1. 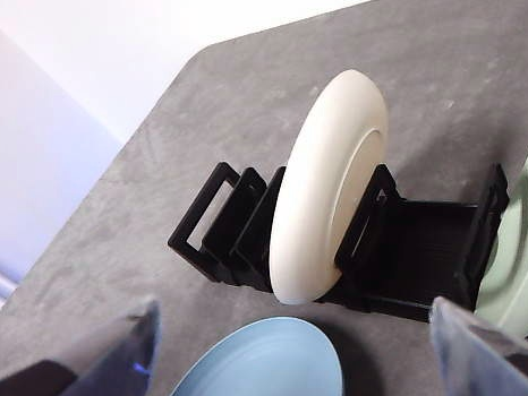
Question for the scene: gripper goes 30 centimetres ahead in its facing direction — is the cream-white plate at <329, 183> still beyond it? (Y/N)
N
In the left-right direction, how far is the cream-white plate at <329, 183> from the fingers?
2.2 centimetres to the right
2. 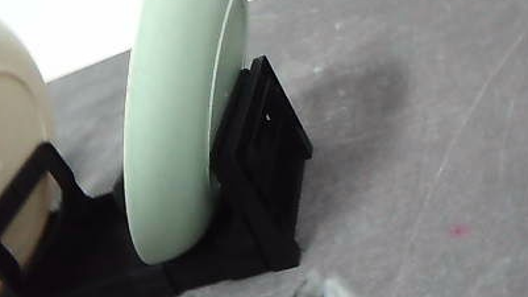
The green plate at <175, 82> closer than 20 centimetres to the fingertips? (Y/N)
Y
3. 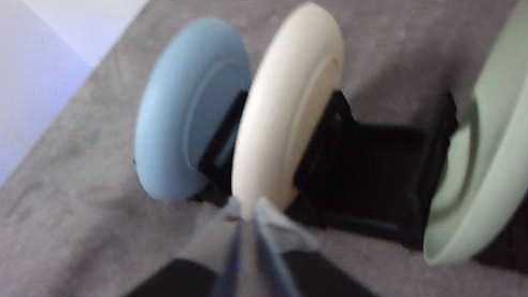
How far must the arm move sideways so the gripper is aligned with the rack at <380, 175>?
12.6 centimetres to the right
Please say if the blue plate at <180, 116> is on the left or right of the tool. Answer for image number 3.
left
